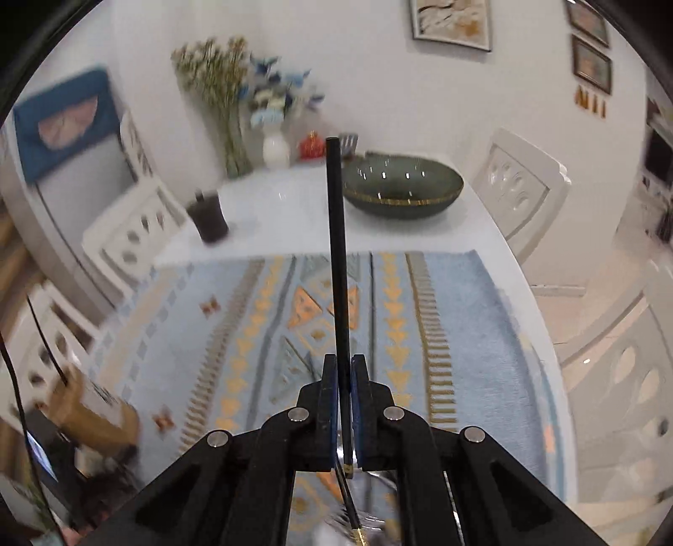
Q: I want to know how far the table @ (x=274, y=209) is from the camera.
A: 23.6 in
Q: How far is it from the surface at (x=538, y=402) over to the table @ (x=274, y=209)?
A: 25.2 in
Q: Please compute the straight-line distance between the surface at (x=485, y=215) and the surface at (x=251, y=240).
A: 20.5 in
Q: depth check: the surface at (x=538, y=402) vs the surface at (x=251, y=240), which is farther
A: the surface at (x=251, y=240)
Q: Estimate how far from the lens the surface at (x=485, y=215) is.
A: 19.6 in
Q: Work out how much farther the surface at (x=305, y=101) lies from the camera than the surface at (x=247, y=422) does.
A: 16.1 in
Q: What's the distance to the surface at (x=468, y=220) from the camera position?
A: 19.0 in
